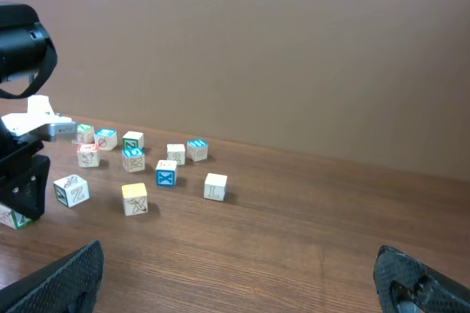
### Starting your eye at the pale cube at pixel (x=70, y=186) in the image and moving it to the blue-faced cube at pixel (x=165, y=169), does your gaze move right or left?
right

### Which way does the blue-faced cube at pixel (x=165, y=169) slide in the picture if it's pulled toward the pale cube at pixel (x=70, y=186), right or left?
left

